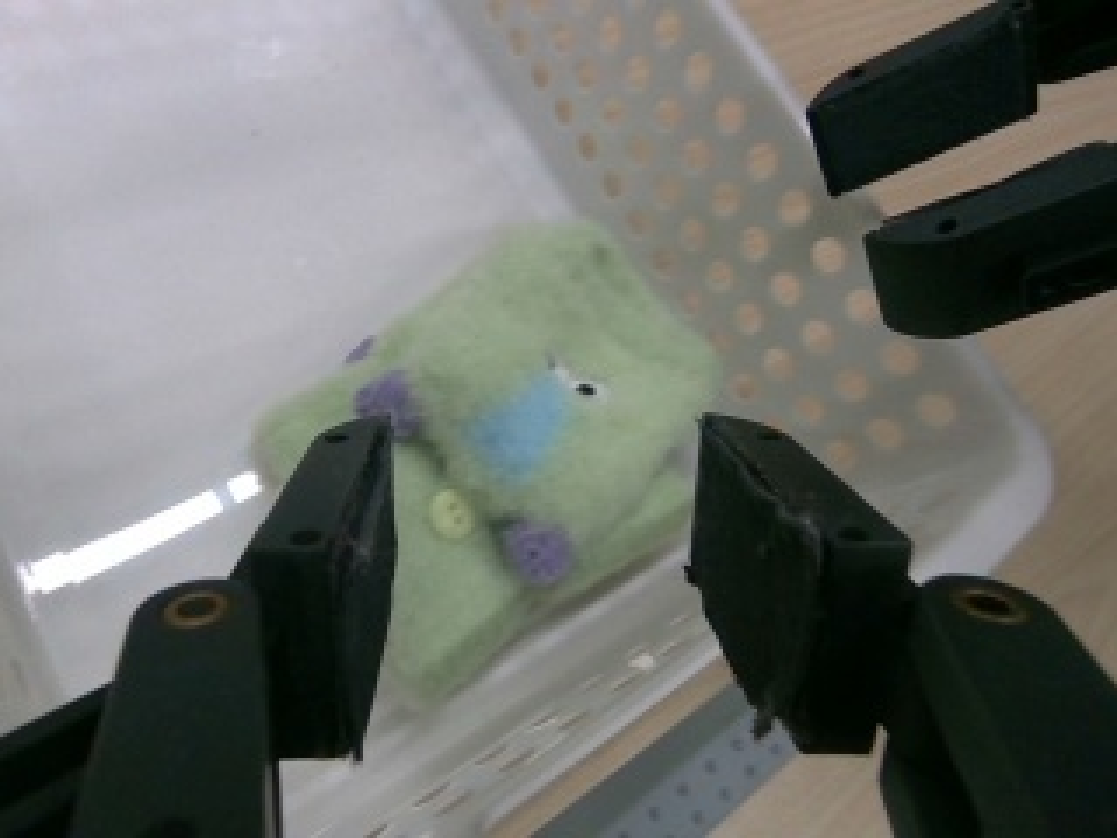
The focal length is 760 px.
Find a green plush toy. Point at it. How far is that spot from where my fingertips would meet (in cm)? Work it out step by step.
Where the fingertips would meet: at (553, 469), depth ≈ 11.4 cm
Green plush toy: at (535, 378), depth ≈ 17.3 cm
Forward = object depth - fingertip depth = 17.3 - 11.4 = 5.9 cm
Right of the fingertips ≈ 0.1 cm
Down from the fingertips ≈ -1.7 cm
Distance = √(forward² + right² + down²) = √(5.9² + 0.1² + (-1.7)²) = 6.1 cm
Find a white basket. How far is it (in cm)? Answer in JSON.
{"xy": [106, 204], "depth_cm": 20.8}
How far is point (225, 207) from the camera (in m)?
0.219
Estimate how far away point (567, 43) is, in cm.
23.5
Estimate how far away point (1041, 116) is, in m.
0.368
